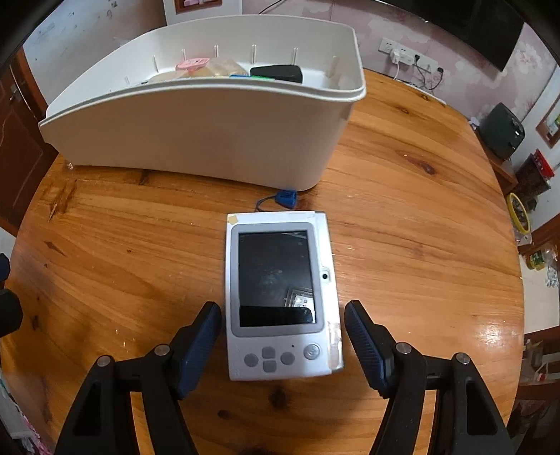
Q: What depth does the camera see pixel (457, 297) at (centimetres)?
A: 12.5 cm
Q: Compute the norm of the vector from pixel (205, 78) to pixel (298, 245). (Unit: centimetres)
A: 9.4 cm
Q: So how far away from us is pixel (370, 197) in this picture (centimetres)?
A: 15.8 cm
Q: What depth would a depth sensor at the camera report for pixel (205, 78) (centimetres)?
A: 7.8 cm
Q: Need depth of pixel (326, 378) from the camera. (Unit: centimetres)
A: 10.2 cm
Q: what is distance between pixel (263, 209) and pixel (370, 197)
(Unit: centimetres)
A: 8.1 cm
